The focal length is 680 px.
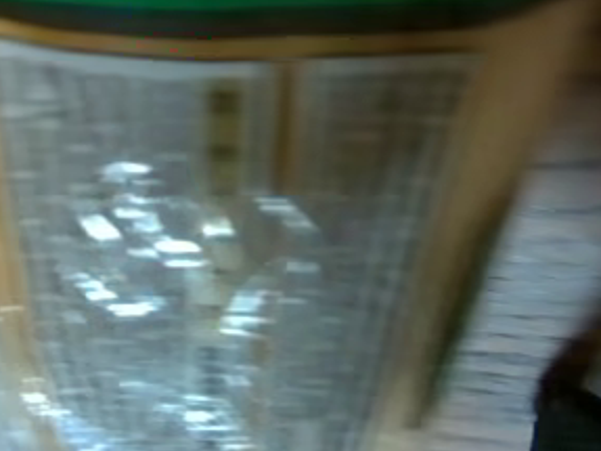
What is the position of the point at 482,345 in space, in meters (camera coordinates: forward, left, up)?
(0.101, -0.025, -0.017)

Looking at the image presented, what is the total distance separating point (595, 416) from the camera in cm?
8.8

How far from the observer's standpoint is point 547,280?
9.1cm

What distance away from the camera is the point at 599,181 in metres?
0.080

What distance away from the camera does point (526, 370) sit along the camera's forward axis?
10.2 centimetres

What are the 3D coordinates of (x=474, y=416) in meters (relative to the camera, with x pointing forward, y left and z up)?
(0.111, -0.026, -0.029)

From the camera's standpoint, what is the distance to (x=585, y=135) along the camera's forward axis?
77mm

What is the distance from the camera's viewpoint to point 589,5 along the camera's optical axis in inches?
2.71

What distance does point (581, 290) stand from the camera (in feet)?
0.298

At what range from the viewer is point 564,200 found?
0.272ft

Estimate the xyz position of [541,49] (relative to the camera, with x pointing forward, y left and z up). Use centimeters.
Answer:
(7.2, -2.5, 1.8)

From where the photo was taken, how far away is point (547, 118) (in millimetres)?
77
